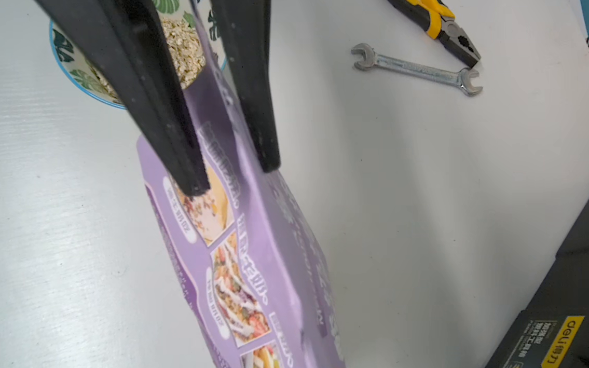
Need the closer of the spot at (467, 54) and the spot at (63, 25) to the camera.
The nearer one is the spot at (63, 25).
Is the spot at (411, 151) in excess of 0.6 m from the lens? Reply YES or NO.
NO
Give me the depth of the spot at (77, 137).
Depth: 0.322 m.
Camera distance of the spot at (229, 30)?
It's 0.098 m away.
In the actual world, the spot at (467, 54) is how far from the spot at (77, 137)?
About 0.388 m apart.
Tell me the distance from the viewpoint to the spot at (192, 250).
It's about 0.155 m away.
